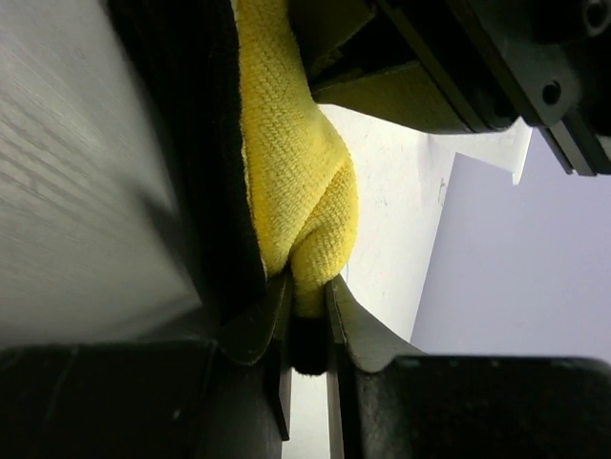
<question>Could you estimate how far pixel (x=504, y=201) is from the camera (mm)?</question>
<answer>about 768 mm</answer>
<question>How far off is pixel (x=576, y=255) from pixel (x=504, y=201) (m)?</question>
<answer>about 0.164 m</answer>
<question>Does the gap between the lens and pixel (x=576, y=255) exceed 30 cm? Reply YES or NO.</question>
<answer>YES</answer>
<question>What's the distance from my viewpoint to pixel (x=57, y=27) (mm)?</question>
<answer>about 70 mm</answer>
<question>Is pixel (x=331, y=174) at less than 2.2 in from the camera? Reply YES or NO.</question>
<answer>NO</answer>
